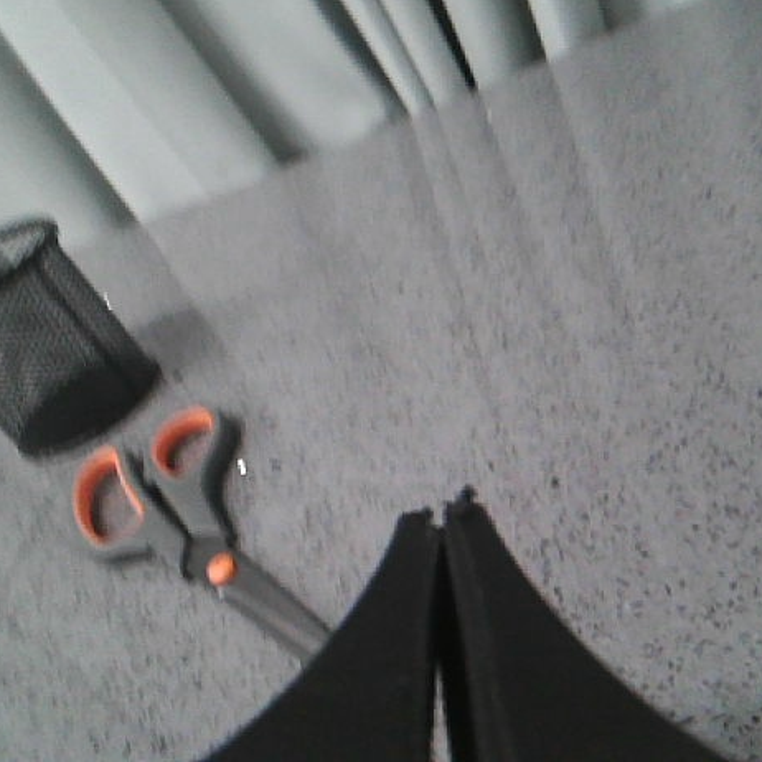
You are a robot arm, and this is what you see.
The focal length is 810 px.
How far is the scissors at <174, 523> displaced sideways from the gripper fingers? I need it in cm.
left by 10.7cm
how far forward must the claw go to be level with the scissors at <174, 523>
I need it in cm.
18.4cm
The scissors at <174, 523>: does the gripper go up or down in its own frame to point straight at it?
down
